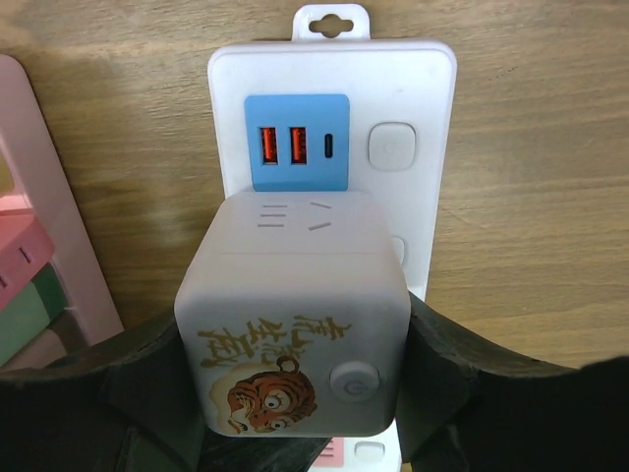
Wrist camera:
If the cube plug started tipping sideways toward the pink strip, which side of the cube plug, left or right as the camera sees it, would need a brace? left
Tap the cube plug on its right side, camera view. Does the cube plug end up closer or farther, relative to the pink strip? closer
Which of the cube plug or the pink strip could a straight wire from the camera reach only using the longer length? the pink strip
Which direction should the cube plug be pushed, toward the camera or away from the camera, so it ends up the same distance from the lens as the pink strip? away from the camera
